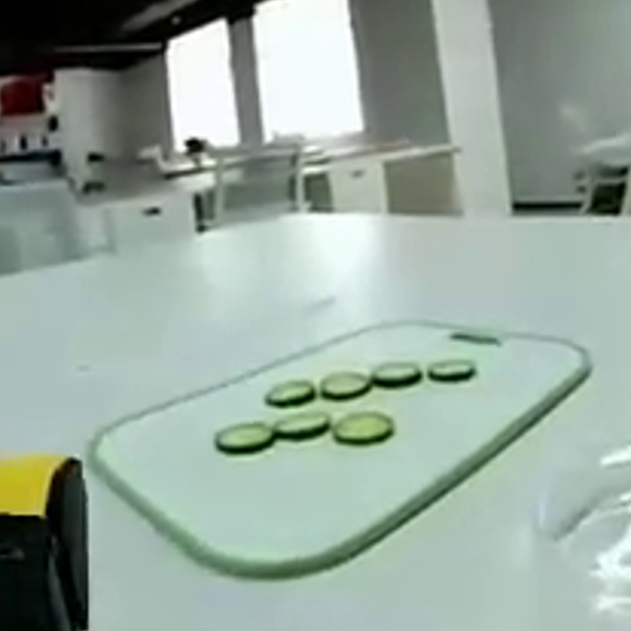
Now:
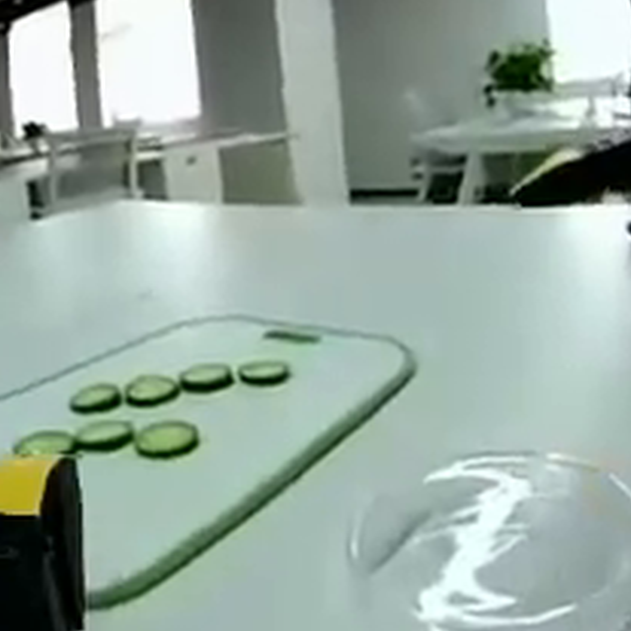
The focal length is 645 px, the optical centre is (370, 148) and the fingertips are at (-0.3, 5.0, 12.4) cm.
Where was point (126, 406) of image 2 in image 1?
[321, 400]
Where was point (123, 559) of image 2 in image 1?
[317, 536]
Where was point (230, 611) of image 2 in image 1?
[420, 579]
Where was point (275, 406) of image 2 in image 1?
[464, 400]
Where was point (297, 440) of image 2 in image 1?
[484, 430]
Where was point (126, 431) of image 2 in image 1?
[324, 421]
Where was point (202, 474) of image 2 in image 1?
[393, 459]
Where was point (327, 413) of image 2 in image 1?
[512, 406]
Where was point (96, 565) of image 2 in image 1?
[284, 542]
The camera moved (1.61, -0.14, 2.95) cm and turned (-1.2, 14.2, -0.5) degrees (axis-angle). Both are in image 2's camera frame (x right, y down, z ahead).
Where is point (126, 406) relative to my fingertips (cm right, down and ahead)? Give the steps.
Same point in image 1: (321, 400)
Lens distortion: too large to triangulate
Estimated depth: about 33.3 cm
Right of the camera: about -14.1 cm
Down from the camera: about 14.9 cm
Offset = (right, down, depth) - fingertips = (-14.1, 14.9, 33.3) - (-0.3, 5.0, 12.4) = (-13.8, 9.9, 20.9) cm
Would closing now pinch that exact spot? no
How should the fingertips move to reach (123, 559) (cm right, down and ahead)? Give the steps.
Same point in image 1: (317, 536)
Lens distortion: too large to triangulate
Estimated depth: about 19.5 cm
Right of the camera: about -9.4 cm
Down from the camera: about 15.6 cm
Offset = (right, down, depth) - fingertips = (-9.4, 15.6, 19.5) - (-0.3, 5.0, 12.4) = (-9.1, 10.6, 7.1) cm
Would closing now pinch that exact spot? no
